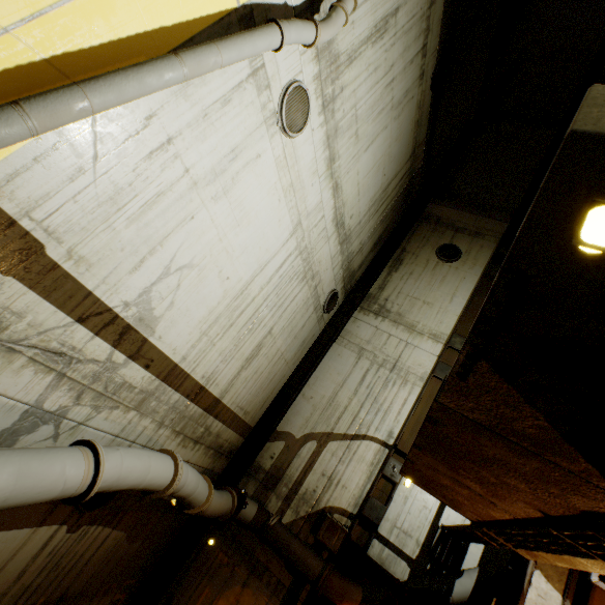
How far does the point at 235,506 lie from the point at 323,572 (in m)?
2.21

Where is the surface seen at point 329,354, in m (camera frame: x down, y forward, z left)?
(1.64, 10.31, -0.85)

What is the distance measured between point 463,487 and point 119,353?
185 inches

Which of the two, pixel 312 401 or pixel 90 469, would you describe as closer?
pixel 90 469

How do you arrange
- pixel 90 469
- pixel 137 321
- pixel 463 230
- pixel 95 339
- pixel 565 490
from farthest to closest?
pixel 463 230, pixel 137 321, pixel 95 339, pixel 90 469, pixel 565 490

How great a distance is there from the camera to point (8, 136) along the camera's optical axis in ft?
7.94

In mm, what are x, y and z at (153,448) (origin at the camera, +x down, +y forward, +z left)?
(2677, 6002, 2732)

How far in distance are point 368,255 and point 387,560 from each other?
837 centimetres

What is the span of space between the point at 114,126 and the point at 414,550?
9405mm

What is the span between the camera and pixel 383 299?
436 inches

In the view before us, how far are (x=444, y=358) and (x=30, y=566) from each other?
9.67 metres

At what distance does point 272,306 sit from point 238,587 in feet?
21.3

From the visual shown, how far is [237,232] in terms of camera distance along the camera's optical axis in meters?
5.59

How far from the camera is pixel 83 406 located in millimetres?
4432

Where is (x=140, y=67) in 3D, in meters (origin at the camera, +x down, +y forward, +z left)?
(-2.10, 2.98, 1.46)

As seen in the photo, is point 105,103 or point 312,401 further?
point 312,401

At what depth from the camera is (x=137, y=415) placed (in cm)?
533

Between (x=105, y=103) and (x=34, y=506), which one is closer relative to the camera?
(x=105, y=103)

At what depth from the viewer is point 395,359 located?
9852mm

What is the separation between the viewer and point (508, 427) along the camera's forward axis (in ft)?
6.80

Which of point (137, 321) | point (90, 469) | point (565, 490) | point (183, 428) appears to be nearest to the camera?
point (565, 490)

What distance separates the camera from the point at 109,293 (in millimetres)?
4107

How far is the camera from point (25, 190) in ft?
9.94
